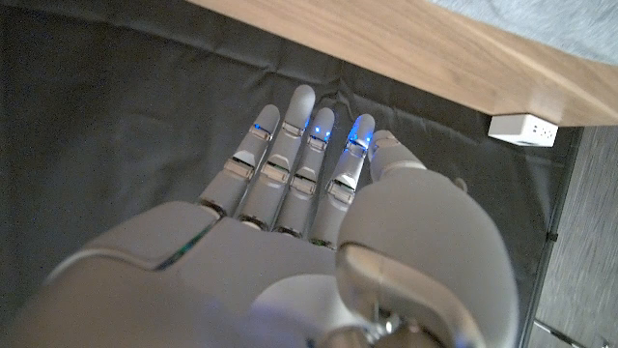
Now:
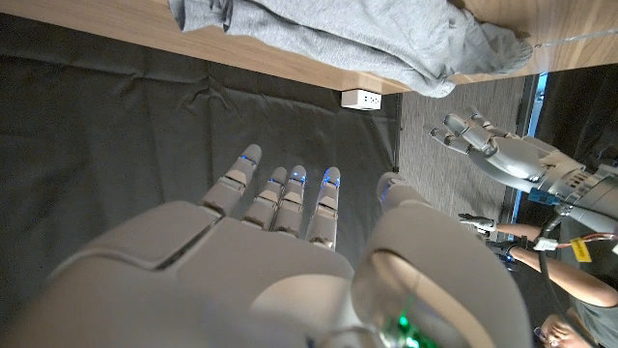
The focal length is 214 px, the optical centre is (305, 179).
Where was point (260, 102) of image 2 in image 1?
[388, 116]
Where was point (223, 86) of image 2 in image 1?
[352, 92]
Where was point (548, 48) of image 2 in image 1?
out of view
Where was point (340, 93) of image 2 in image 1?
[489, 117]
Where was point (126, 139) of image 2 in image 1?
[244, 137]
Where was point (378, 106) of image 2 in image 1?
[549, 142]
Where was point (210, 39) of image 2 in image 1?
[365, 24]
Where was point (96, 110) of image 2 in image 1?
[224, 102]
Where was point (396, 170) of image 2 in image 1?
[552, 239]
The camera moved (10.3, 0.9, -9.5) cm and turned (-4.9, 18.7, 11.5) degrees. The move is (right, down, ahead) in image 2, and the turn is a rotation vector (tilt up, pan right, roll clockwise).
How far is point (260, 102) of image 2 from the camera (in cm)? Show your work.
Match in image 1: (388, 116)
Lens distortion: small, but non-square pixels can throw off triangulation
Depth by eye ≈ 51.5 cm
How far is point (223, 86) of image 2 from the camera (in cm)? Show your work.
Match in image 1: (352, 92)
Lens distortion: small, but non-square pixels can throw off triangulation
Depth by eye ≈ 45.5 cm
